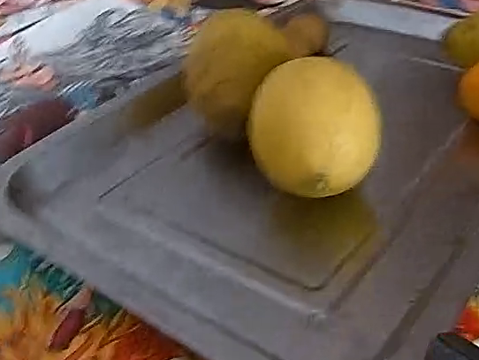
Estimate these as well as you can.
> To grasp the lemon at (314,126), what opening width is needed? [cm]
5.3 cm
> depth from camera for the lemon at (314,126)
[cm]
24.8 cm
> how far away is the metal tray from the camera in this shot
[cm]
22.8 cm
